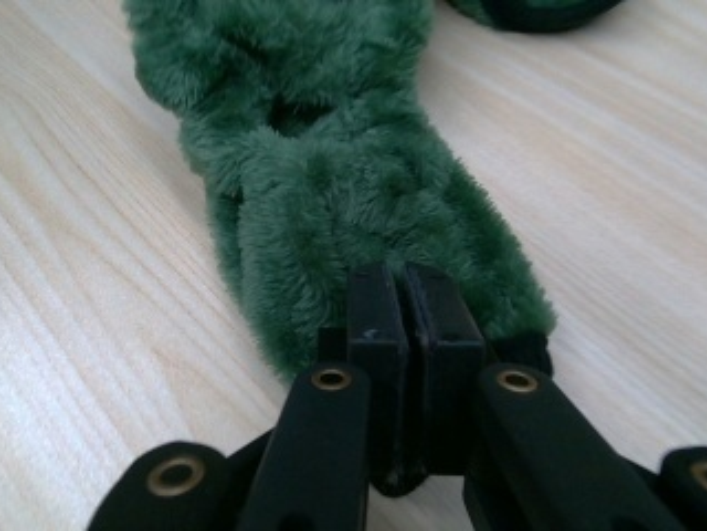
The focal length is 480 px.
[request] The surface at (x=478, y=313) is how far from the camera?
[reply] Roughly 9.2 centimeters.
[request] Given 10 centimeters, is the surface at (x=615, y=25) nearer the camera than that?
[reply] No.
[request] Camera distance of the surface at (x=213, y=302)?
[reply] Roughly 12.2 centimeters.
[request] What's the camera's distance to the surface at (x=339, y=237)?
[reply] Roughly 9.2 centimeters.
